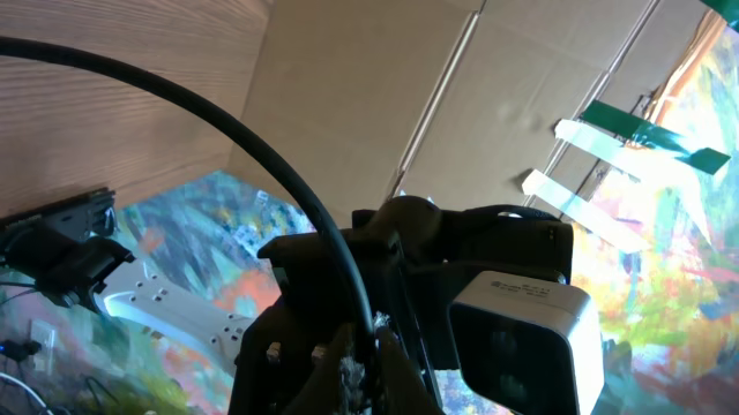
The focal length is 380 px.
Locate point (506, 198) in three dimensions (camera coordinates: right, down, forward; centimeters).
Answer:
(33.5, -2.3, 92.5)

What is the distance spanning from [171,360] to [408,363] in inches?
56.86

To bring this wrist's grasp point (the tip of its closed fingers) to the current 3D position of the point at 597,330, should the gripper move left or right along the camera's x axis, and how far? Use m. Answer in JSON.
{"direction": "right", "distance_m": 0.076}

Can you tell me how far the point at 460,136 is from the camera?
893mm

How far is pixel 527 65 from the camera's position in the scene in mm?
820

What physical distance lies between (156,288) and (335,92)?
24.13 inches

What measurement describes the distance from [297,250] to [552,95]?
84.5 cm

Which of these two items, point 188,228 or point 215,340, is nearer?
point 215,340

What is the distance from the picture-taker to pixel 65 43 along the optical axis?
1.480 ft

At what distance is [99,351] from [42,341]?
230mm

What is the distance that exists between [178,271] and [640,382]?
1.37 meters

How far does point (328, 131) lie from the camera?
0.94 m

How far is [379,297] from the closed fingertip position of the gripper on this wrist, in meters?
0.04

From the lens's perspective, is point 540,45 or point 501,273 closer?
point 501,273

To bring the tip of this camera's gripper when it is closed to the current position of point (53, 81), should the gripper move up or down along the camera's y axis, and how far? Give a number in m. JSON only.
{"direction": "up", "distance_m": 0.190}

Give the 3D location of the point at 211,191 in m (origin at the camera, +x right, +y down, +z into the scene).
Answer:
(-0.449, -0.046, 1.060)

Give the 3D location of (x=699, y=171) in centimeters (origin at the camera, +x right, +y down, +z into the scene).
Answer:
(73.6, -8.3, 83.2)

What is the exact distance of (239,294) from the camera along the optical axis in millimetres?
1148

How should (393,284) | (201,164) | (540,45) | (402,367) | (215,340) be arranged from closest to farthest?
(402,367) → (393,284) → (215,340) → (540,45) → (201,164)

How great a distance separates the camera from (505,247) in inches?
7.85

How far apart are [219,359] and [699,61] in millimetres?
1028

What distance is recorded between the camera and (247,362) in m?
0.15

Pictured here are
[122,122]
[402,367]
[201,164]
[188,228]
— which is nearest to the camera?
[402,367]

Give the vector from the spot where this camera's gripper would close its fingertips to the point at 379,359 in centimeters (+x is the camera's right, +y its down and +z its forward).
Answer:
(0.3, -0.4, -2.1)

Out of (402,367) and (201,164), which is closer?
(402,367)

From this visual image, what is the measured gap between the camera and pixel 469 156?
905mm

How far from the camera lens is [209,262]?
1132 millimetres
